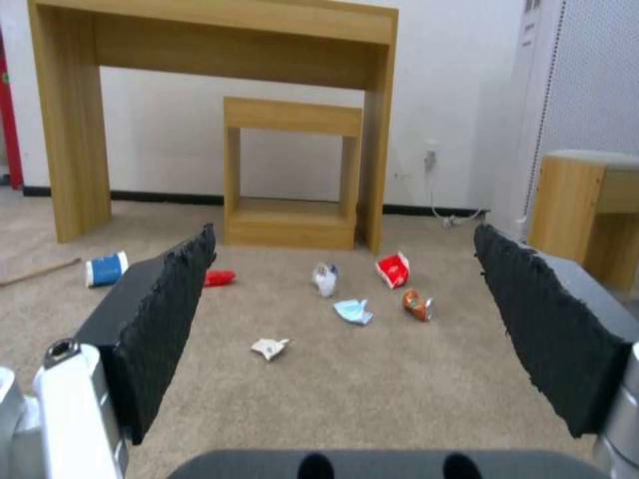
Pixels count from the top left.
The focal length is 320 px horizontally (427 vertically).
(1) camera to the spot at pixel x=54, y=263 longer than camera to the spot at pixel x=149, y=74? Return a boolean.
Solution: False
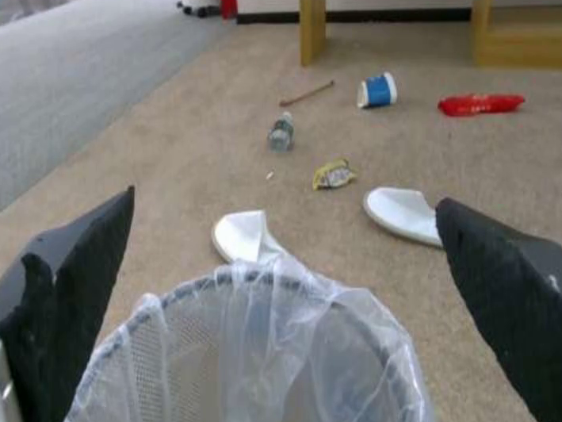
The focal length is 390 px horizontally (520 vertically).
(2) camera to the spot at pixel x=301, y=82 longer than camera to the spot at pixel x=387, y=75? Return a boolean.
Solution: True
